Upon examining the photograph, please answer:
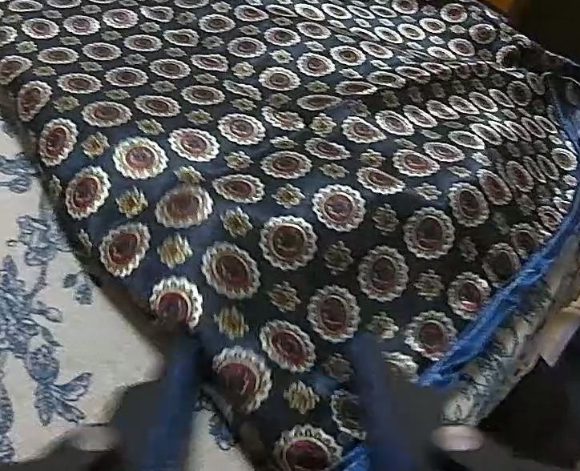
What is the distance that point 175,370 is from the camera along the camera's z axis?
0.332 ft

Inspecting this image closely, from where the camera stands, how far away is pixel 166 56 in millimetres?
182

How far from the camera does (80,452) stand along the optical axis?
7.2cm

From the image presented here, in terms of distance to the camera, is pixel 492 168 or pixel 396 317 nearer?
pixel 396 317

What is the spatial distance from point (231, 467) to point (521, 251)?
112 mm

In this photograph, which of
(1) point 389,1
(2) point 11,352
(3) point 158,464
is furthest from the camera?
(1) point 389,1

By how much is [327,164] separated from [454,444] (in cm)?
9.9

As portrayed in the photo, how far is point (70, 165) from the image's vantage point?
13.9 cm

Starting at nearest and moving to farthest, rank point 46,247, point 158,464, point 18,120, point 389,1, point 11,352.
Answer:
1. point 158,464
2. point 11,352
3. point 46,247
4. point 18,120
5. point 389,1

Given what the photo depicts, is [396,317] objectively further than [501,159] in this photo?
No

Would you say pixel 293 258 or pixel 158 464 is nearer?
pixel 158 464

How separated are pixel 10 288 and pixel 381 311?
0.103 m

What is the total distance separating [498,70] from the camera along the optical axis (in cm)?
22.8

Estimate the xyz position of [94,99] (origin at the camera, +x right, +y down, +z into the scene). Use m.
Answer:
(-0.067, -0.046, 0.154)

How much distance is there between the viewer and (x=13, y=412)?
0.101 m

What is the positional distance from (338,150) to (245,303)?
2.63 inches

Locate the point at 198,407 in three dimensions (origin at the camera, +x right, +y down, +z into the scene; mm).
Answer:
(-23, 43, 115)

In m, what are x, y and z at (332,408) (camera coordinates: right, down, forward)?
(0.010, 0.040, 0.108)

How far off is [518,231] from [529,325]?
3.2 cm

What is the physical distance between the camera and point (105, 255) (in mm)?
127

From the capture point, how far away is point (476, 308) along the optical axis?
0.442ft

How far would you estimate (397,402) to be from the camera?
92 millimetres

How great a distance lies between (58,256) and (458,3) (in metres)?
0.258
